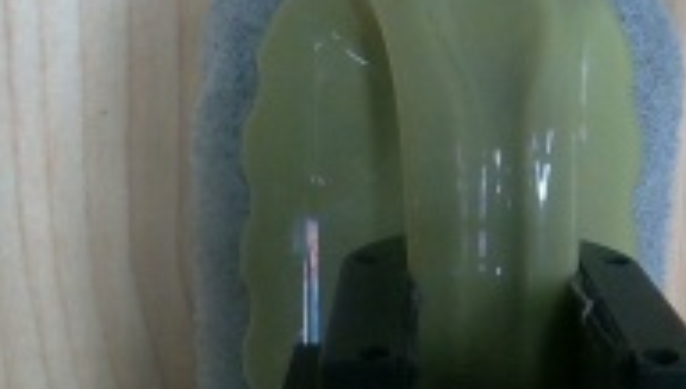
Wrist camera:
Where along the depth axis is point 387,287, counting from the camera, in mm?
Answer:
around 88mm
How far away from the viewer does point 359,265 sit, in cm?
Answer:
around 9cm
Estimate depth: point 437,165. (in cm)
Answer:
around 9cm
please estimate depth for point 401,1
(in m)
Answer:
around 0.09m
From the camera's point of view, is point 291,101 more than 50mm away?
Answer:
yes
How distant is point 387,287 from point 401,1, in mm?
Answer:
around 34mm
